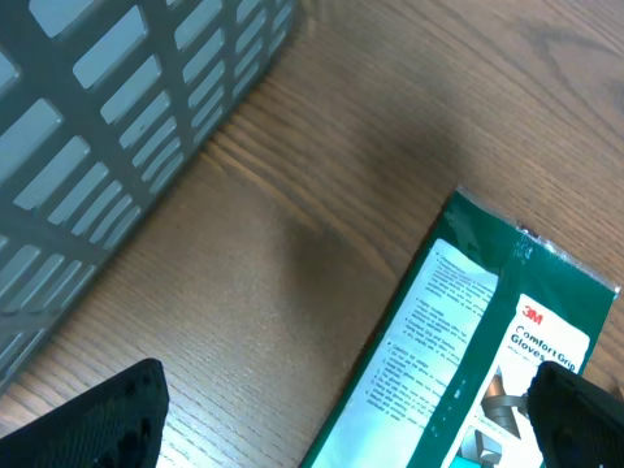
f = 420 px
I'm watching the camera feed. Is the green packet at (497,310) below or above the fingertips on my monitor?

above

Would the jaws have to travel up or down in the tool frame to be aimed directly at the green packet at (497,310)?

down

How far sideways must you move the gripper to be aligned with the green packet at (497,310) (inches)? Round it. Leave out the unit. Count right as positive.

+4

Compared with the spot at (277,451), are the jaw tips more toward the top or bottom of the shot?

top

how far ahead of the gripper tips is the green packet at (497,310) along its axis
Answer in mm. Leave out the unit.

160

